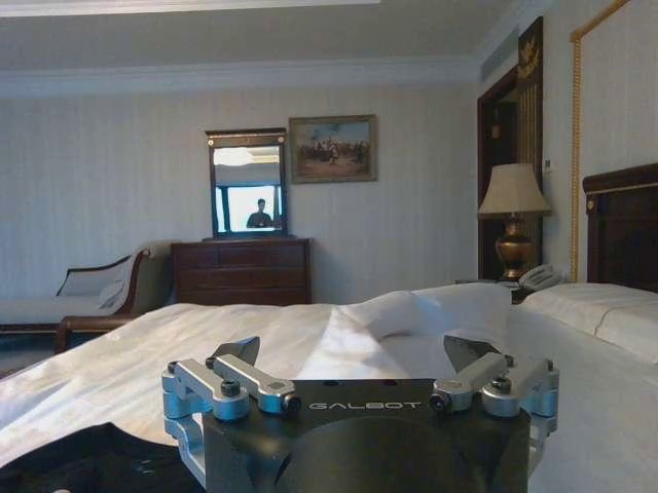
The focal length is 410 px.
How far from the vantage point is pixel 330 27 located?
3062 mm

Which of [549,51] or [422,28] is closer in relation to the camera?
[549,51]

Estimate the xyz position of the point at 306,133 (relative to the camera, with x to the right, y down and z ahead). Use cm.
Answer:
(-20.6, -108.5, 373.3)

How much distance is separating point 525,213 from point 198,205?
2773 millimetres

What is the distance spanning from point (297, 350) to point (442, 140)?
3078 mm

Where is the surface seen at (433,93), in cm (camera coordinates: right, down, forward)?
(95.2, -143.8, 370.2)

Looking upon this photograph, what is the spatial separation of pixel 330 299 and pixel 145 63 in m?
2.694

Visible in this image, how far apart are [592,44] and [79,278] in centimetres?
422.8

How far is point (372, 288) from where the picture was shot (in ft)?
12.535

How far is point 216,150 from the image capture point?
372.8cm

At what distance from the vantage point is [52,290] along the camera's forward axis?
151.80 inches

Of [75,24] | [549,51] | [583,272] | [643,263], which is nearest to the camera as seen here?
[643,263]

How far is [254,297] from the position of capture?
334.3cm

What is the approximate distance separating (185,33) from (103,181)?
160.3cm

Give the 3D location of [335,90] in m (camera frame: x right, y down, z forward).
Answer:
(0.058, -1.466, 3.708)

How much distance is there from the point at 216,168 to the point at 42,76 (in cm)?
182.0

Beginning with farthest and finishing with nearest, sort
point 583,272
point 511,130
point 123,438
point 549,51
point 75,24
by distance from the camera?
point 511,130 → point 75,24 → point 549,51 → point 583,272 → point 123,438

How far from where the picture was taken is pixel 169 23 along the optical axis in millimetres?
2910

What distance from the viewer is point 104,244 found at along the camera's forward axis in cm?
382.5

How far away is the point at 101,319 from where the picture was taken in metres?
1.994

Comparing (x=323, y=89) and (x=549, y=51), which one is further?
(x=323, y=89)

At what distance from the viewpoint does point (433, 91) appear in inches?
145.70

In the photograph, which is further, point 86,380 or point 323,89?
point 323,89
